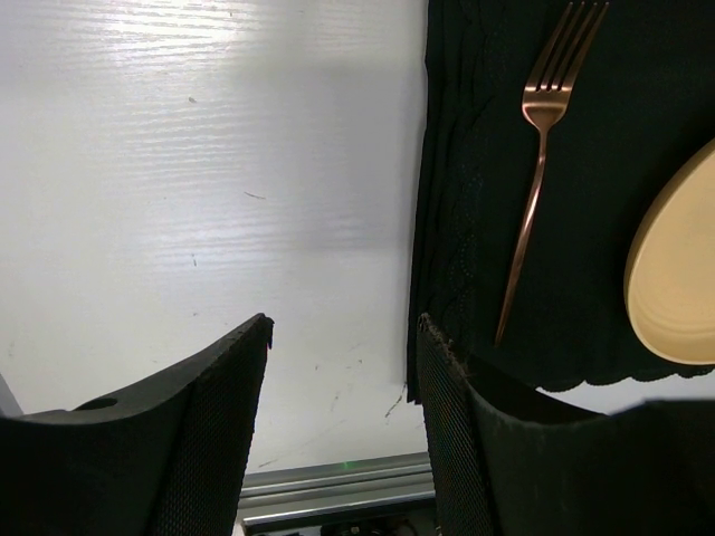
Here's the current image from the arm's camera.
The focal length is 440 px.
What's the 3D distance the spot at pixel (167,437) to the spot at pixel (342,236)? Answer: Approximately 7.8 in.
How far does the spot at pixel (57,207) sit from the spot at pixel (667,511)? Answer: Approximately 10.8 in.
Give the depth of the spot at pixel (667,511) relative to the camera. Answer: Approximately 1.3 in.
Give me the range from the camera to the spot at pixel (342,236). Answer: Approximately 10.4 in.
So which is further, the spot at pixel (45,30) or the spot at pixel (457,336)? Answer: The spot at pixel (457,336).
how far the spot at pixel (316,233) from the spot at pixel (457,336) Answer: Approximately 4.9 in.
